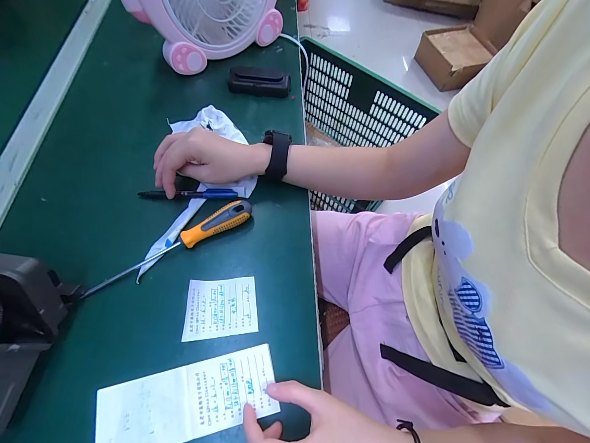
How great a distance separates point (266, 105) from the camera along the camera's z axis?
18.89 inches

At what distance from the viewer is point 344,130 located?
3.963 feet

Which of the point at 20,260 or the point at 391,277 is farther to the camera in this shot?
the point at 391,277

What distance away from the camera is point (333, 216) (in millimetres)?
577

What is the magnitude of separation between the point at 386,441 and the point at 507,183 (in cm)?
24.9

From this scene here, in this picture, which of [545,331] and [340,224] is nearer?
[545,331]

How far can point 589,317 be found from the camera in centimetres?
16.0

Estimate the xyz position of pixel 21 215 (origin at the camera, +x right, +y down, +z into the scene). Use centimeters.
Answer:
(-35.1, -0.8, 34.6)

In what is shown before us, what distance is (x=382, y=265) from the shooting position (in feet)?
1.484

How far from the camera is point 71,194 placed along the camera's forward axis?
0.375 meters

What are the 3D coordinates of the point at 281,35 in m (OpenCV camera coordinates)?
(-0.025, -0.361, 0.524)

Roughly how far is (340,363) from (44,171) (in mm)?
537

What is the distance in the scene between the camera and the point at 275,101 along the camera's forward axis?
1.557 ft

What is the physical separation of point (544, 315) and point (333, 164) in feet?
0.905

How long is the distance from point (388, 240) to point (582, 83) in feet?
1.028

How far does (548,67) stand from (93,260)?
48.9 centimetres

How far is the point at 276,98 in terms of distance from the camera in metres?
0.471

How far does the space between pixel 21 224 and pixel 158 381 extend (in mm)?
271

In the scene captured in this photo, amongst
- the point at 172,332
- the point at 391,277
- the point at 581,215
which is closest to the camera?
the point at 581,215

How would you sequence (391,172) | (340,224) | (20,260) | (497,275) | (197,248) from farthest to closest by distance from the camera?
(340,224)
(391,172)
(197,248)
(20,260)
(497,275)

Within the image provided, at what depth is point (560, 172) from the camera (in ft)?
0.568

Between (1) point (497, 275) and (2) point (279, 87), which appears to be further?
(2) point (279, 87)

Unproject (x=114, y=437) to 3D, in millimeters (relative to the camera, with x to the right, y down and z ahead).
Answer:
(-173, 207, 258)
